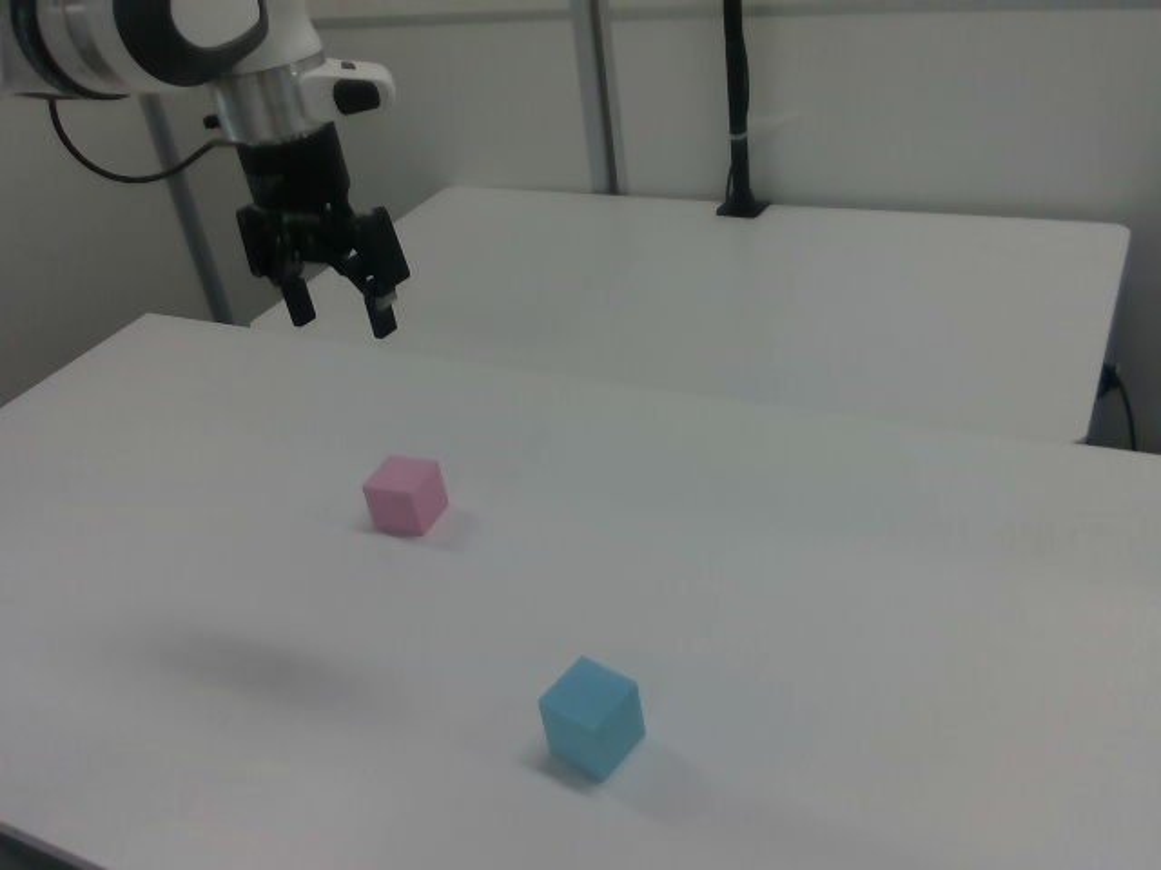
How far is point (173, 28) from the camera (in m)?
0.675
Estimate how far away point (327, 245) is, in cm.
84.8
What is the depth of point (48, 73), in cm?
72.3
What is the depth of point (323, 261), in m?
0.868
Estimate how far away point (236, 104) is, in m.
0.780
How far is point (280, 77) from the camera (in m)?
0.773
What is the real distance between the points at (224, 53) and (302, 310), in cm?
25.9
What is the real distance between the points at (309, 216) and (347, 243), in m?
0.035
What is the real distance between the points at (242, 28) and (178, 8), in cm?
4.8
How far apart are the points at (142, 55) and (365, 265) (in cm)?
24.0
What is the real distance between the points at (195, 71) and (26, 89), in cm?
12.7
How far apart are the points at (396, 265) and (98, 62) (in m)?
0.250
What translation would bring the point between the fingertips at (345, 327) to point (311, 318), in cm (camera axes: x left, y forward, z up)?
3.5, 2.4, 1.0
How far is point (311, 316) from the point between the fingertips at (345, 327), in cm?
4.4
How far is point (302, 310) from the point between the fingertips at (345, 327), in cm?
4.5
